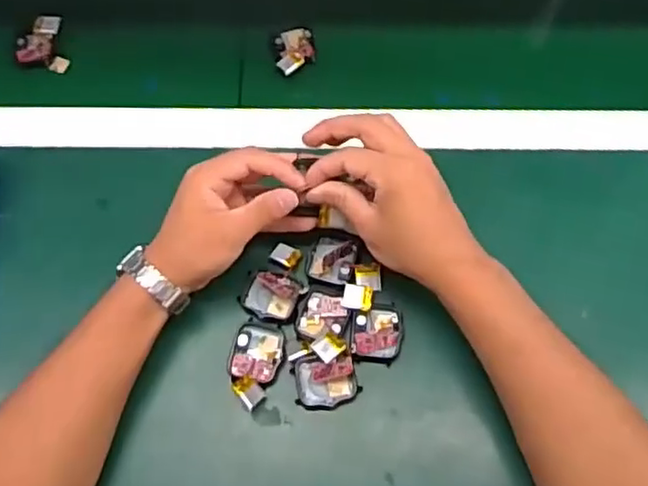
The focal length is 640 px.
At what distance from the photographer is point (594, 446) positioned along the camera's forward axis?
0.39 metres

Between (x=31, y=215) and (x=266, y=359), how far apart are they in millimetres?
231

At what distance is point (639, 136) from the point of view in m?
0.56

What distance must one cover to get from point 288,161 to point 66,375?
0.677 feet

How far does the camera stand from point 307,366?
47.6cm

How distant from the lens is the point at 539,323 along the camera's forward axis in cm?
41.2

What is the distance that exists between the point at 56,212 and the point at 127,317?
148mm

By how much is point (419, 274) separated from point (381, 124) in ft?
0.35

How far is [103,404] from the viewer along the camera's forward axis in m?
0.44

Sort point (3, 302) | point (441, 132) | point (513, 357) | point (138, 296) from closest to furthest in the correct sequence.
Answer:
point (513, 357)
point (138, 296)
point (3, 302)
point (441, 132)

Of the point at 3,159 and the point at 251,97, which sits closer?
the point at 3,159

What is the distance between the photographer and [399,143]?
1.423ft

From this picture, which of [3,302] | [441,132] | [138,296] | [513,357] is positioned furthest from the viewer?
[441,132]

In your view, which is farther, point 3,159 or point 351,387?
point 3,159

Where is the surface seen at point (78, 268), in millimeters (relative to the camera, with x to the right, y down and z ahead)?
(-208, 22, 546)

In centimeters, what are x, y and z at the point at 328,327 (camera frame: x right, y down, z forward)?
(0.4, 6.3, 48.3)

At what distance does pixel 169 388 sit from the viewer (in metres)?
0.46

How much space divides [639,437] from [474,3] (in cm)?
108.6

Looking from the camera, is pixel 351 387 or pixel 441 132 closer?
pixel 351 387

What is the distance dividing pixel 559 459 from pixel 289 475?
18.1 centimetres

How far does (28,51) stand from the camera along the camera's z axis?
1.944ft

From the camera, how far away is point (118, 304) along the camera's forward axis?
1.461ft

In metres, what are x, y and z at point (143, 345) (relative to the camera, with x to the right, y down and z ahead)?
(-0.127, 0.072, 0.452)
